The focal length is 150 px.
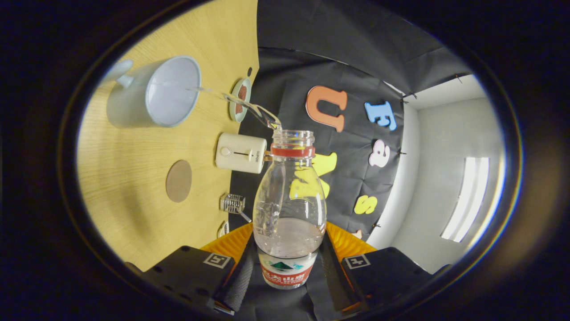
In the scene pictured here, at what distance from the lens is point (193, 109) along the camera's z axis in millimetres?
223

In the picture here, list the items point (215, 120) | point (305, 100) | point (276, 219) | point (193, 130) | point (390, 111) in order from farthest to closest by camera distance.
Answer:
1. point (390, 111)
2. point (305, 100)
3. point (215, 120)
4. point (193, 130)
5. point (276, 219)

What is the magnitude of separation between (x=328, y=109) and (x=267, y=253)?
0.934m

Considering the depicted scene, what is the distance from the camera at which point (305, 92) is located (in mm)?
783

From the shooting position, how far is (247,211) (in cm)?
82.9

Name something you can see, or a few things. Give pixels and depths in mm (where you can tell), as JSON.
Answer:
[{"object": "white mug", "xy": [156, 93]}, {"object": "round brown coaster", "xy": [179, 180], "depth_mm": 219}, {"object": "clear plastic bottle", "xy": [289, 209]}, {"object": "wooden worktop", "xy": [124, 178]}]

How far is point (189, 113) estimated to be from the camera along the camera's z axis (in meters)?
0.209

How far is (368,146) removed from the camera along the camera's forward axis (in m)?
0.991

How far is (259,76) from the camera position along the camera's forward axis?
70.1 cm

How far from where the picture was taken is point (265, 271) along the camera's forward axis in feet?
0.353

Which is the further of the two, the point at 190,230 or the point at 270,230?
the point at 190,230

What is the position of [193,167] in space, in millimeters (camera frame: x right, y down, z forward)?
(-216, 5, 279)

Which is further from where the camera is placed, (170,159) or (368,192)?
(368,192)

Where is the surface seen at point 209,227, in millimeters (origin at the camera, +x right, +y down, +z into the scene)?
(-271, 242, 407)

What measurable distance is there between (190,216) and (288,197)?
12.37 inches

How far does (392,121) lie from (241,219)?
1.511 metres

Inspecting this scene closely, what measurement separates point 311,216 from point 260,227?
39 millimetres

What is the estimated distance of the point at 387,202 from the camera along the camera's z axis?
3.985 feet
